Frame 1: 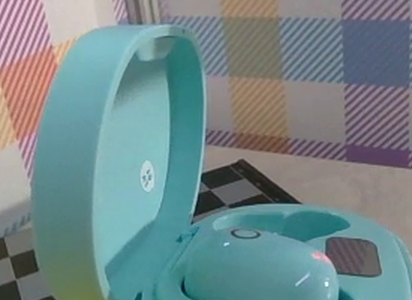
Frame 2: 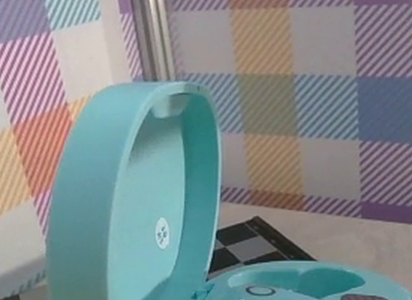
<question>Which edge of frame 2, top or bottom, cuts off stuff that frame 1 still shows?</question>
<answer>bottom</answer>
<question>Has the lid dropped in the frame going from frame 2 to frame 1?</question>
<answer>no</answer>
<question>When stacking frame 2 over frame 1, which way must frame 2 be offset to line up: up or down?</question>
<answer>up</answer>
